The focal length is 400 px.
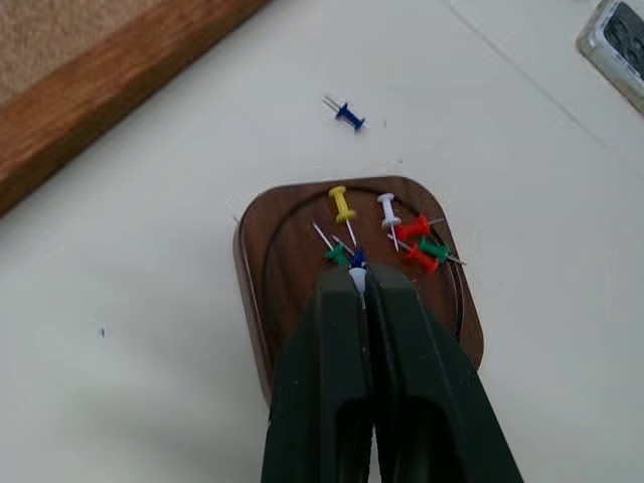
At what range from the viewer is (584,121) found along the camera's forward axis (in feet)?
0.867

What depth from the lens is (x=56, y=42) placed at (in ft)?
0.442

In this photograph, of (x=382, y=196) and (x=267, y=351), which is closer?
(x=267, y=351)

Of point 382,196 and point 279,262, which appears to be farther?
point 382,196

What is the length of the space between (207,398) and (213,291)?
0.036m

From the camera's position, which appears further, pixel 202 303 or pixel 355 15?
pixel 355 15

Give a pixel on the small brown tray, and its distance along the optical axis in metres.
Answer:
[292,262], 0.137 metres

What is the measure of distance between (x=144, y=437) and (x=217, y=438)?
0.022 metres

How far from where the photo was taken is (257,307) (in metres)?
0.129

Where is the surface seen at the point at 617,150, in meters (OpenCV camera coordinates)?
(0.208, -0.063, 0.269)

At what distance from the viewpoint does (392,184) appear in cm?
16.4

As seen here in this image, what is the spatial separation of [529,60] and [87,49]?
0.852ft

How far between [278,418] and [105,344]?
86 millimetres

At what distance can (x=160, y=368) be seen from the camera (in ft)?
0.407

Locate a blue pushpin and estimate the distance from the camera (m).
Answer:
[347, 116], 0.183 m

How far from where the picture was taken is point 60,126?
0.125m

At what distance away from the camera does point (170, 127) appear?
0.149 meters

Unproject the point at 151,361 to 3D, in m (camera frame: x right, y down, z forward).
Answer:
(-0.052, 0.038, 0.124)

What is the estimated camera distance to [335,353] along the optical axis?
63mm
